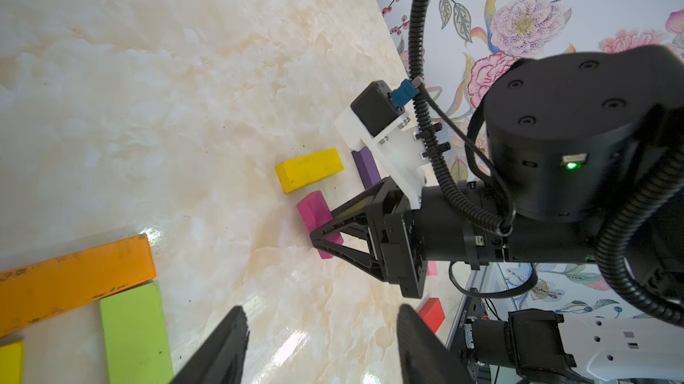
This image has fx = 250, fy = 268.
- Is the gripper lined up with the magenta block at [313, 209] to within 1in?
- no
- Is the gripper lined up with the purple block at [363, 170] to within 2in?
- no
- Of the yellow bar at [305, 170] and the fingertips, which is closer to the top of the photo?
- the yellow bar at [305, 170]
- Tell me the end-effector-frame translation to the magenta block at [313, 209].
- left by 1.0cm, then down by 5.1cm, then forward by 14.9cm
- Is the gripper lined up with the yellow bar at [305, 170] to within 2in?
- yes
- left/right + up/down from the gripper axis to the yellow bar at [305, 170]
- left by 2.0cm, then down by 3.1cm
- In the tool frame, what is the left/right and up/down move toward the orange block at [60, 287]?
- left by 14.2cm, then down by 2.3cm
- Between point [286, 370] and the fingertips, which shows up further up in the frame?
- the fingertips
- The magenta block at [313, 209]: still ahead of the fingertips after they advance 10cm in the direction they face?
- yes
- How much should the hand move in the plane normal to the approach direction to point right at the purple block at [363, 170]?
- right by 5.7cm, then down by 6.7cm
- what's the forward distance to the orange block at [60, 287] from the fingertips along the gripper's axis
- 3.4cm
